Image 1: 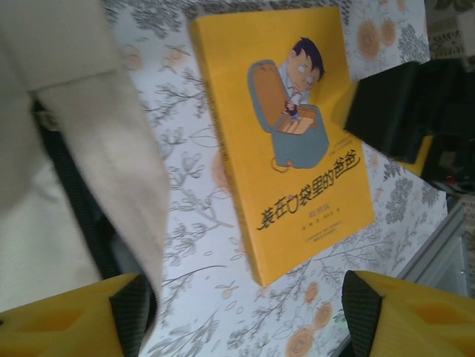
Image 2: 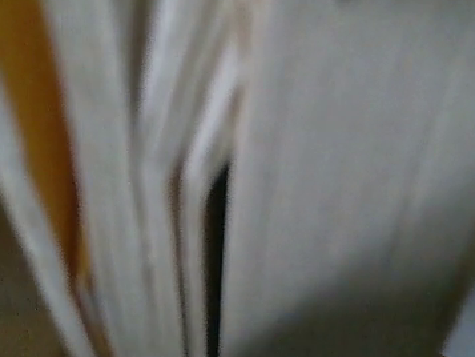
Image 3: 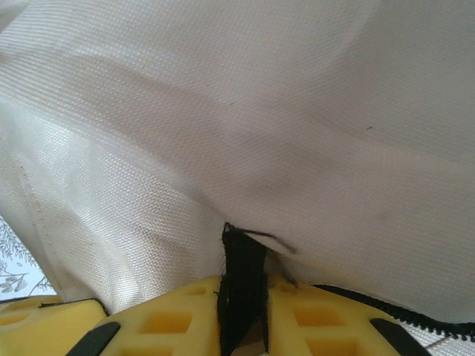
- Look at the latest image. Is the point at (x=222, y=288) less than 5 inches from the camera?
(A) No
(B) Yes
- (B)
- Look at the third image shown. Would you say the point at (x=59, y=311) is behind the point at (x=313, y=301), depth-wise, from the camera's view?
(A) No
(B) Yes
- (B)
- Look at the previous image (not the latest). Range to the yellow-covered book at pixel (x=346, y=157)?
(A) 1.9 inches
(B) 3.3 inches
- (A)
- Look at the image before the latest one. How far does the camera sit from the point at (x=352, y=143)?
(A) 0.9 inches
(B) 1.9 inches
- (B)
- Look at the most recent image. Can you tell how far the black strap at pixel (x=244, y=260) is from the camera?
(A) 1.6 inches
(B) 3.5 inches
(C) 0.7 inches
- (B)
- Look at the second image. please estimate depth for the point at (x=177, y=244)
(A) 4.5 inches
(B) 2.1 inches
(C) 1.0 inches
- (B)
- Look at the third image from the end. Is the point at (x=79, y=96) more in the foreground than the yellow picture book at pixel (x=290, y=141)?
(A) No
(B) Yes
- (B)
